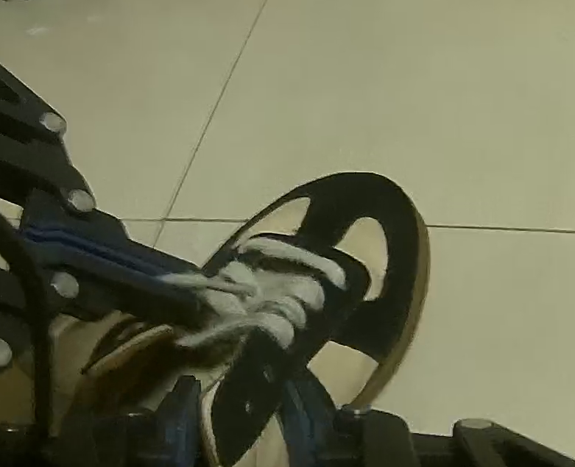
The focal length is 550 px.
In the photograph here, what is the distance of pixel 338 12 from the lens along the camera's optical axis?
0.461 meters

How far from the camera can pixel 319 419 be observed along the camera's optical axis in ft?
0.338

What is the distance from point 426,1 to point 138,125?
0.270 m

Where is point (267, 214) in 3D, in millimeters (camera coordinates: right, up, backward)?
(-10, 9, -265)

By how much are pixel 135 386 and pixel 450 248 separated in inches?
6.93

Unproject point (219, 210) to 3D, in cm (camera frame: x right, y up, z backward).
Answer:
(-4.2, 1.4, -34.0)

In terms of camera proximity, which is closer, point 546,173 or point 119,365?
point 119,365

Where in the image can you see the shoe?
(249, 456)

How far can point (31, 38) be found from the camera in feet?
2.047

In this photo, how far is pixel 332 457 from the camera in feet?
0.290

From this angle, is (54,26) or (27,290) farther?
(54,26)

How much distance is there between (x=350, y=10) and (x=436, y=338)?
0.321 m

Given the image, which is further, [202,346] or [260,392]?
[202,346]

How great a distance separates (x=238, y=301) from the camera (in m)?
0.209

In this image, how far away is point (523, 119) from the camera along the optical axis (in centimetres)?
32.8

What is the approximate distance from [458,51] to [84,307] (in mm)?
338

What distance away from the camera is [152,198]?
362mm

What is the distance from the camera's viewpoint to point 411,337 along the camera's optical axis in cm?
24.9
